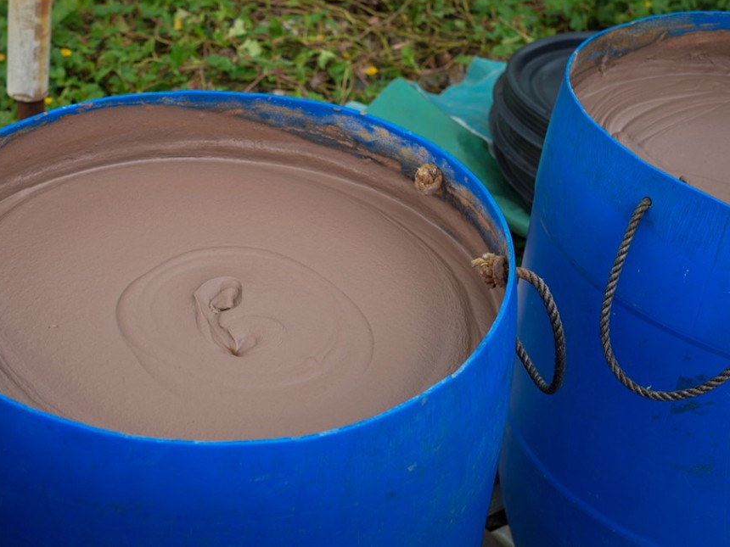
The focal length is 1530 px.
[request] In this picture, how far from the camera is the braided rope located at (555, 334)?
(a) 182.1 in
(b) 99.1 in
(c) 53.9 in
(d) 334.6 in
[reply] c
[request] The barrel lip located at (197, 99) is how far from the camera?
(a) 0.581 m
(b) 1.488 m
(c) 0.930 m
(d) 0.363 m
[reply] b
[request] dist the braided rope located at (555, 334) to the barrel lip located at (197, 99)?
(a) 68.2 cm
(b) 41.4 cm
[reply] b
